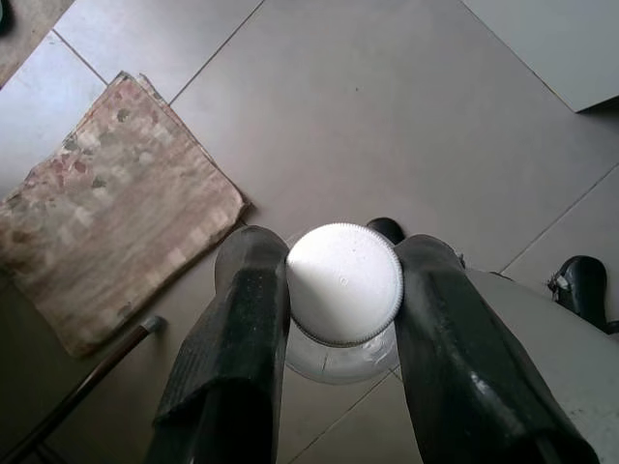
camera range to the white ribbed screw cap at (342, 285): 8 cm
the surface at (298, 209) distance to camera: 66 cm
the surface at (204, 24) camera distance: 65 cm
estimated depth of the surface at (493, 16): 58 cm
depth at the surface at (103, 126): 67 cm
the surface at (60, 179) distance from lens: 69 cm
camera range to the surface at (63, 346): 71 cm
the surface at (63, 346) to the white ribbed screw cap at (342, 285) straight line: 80 cm
